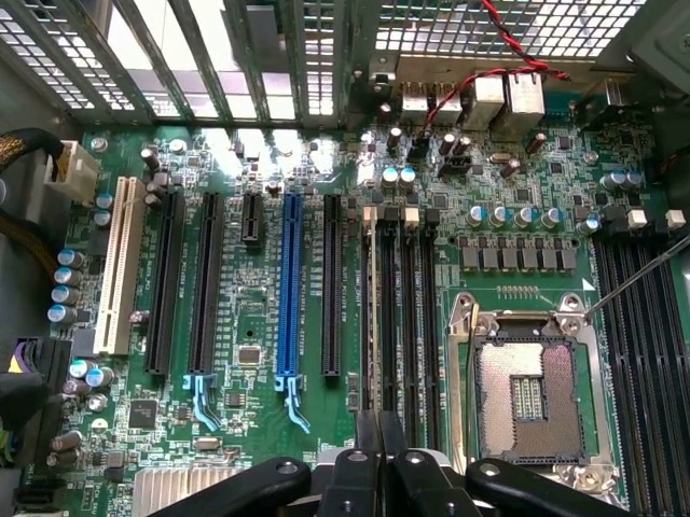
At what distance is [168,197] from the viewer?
214 millimetres

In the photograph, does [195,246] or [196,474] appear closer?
[196,474]

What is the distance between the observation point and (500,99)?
0.694ft

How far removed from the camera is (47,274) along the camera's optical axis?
204 mm

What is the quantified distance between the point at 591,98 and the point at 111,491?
12.25 inches

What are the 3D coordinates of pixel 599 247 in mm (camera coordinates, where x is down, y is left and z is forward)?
(-9, -136, 224)

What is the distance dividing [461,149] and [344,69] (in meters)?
0.077

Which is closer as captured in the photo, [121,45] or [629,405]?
[121,45]

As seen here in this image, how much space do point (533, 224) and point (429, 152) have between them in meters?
0.068

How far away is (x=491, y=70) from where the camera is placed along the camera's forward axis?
21.4 cm

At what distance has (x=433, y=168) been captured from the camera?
0.763 ft

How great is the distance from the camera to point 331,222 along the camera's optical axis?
0.219 m

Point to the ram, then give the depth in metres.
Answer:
(370, 312), 0.211 metres

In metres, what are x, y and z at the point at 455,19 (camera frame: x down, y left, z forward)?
(-0.108, -0.049, 0.186)

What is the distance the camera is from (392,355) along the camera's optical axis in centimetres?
20.6

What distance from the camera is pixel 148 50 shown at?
0.585ft

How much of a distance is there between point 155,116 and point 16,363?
0.444 feet

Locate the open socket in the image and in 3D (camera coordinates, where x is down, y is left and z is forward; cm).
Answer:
[530, 392], at (6.3, -9.1, 20.4)

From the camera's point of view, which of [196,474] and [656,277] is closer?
[196,474]
